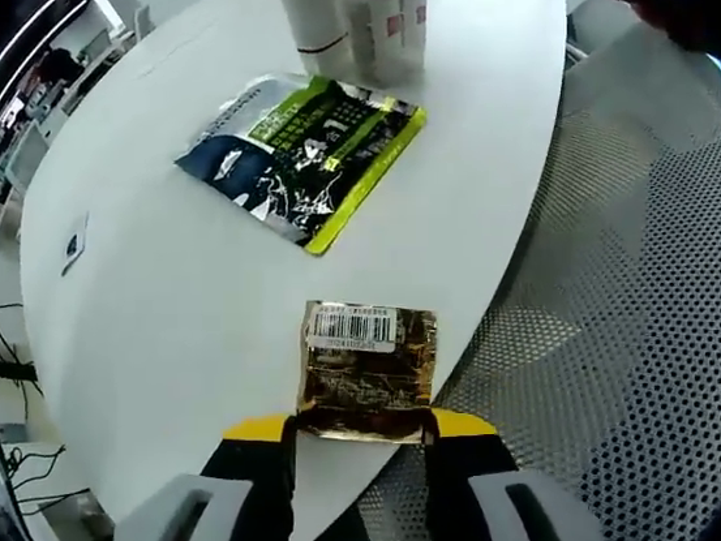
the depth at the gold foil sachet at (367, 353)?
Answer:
Around 0.119 metres.
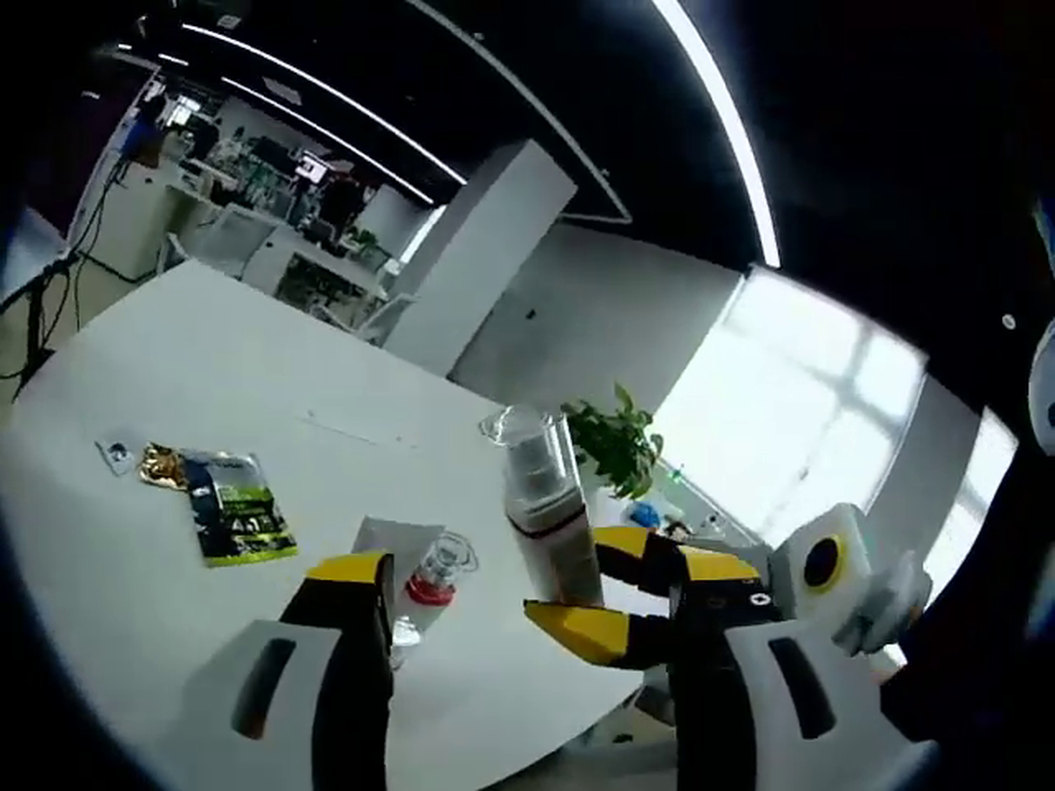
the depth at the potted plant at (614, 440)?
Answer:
Around 1.039 metres.
